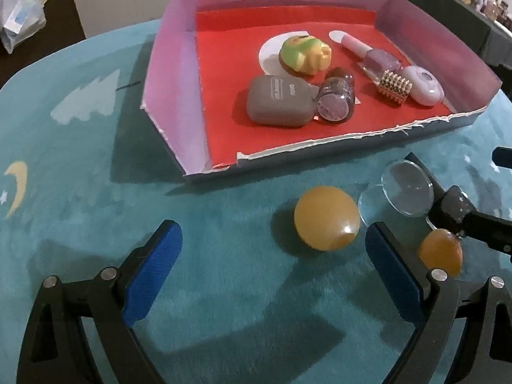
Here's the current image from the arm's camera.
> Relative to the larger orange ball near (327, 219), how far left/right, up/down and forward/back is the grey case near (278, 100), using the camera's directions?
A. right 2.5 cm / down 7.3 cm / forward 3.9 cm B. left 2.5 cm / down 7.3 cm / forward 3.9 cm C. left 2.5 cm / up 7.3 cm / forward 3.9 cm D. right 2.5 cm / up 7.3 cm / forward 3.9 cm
C. left 2.5 cm / up 7.3 cm / forward 3.9 cm
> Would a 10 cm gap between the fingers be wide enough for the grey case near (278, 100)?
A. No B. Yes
B. Yes
